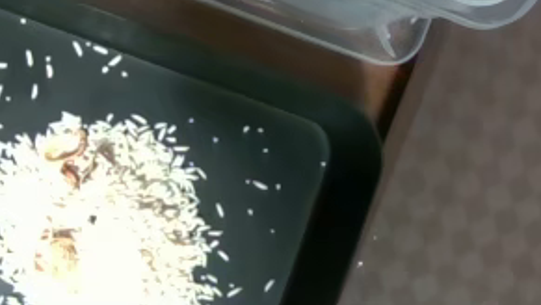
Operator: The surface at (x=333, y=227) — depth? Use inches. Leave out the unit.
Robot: 10.6
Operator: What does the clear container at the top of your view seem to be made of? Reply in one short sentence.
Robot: It seems to be made of clear plastic.
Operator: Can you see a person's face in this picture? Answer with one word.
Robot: No
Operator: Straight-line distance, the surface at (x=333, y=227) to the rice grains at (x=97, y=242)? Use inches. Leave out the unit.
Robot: 4.0
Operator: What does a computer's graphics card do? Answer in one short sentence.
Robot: It processes and produces the images shown on a display.
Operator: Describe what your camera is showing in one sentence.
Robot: A brightly lit heap of white rice-like grains with a few brownish pieces sits on a black tray, with loose grains scattered around it, a clear container nearby and a brownish patterned surface to the right.
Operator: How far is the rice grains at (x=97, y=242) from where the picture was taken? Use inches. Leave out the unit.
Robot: 10.1
